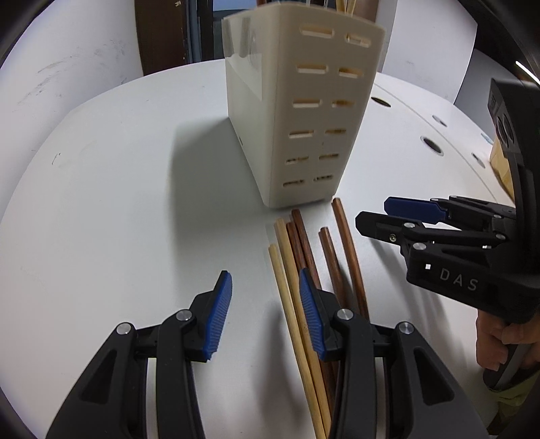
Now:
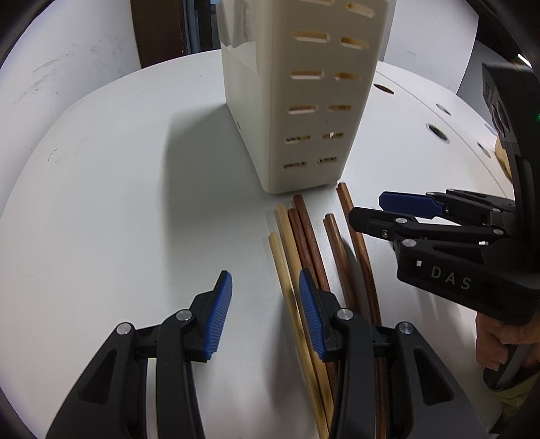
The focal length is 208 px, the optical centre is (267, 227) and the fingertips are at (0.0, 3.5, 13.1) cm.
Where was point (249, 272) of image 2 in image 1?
[250, 278]
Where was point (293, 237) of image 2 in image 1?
[291, 248]
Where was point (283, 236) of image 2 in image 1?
[282, 247]
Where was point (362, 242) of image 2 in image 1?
[354, 254]
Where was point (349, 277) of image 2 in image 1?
[341, 285]
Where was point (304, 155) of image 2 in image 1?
[302, 174]
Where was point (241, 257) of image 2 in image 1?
[242, 263]
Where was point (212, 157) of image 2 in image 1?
[216, 171]
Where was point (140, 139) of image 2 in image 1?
[145, 149]
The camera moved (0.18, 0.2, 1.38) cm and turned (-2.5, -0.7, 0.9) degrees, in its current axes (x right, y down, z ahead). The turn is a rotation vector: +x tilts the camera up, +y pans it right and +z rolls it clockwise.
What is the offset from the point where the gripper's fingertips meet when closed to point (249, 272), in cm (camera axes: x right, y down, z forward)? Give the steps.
Same point in image 1: (250, 278)
Lens distortion: small
With the camera's turn undone = (250, 278) rotated by (2.5, 0.7, -0.9) degrees = (253, 269)
Parallax in x = 253 - 249 = 4 px, too small to triangulate
Estimated depth ≈ 14.4 cm
Right of the camera = (x - centre x) × depth / focal length = (249 - 267) × 14.4 / 208 = -1.2 cm
Down from the camera = (y - centre y) × depth / focal length = (272 - 227) × 14.4 / 208 = 3.1 cm
From the fingertips = (right, down, depth) - fingertips = (-1.2, 3.1, 14.4) - (0.0, 3.5, 13.1) = (-1.2, -0.4, 1.3) cm
Between the fingers? maybe
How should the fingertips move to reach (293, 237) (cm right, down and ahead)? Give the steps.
Same point in image 1: (291, 248)
Lens distortion: small
With the camera's turn undone = (291, 248) rotated by (2.5, 0.7, -0.9) degrees = (294, 238)
Parallax in x = 294 - 293 = 1 px, too small to triangulate
Estimated depth ≈ 15.1 cm
Right of the camera = (x - centre x) × depth / focal length = (293 - 267) × 15.1 / 208 = 1.9 cm
Down from the camera = (y - centre y) × depth / focal length = (237 - 227) × 15.1 / 208 = 0.7 cm
From the fingertips = (right, down, depth) - fingertips = (1.9, 0.7, 15.1) - (0.0, 3.5, 13.1) = (1.9, -2.8, 2.0) cm
Between the fingers? no
